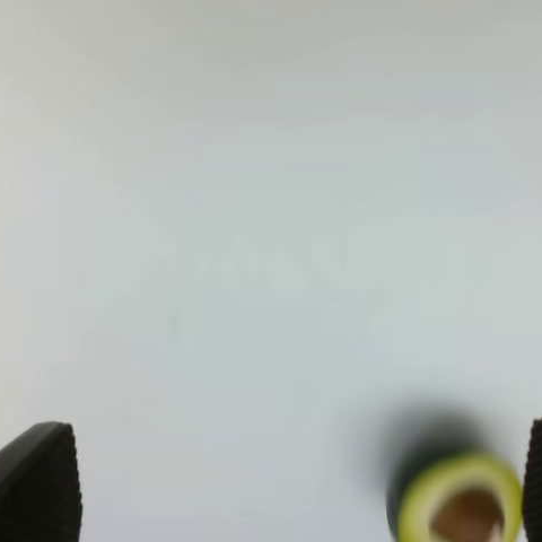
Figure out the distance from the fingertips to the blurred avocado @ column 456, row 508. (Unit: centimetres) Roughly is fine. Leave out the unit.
20
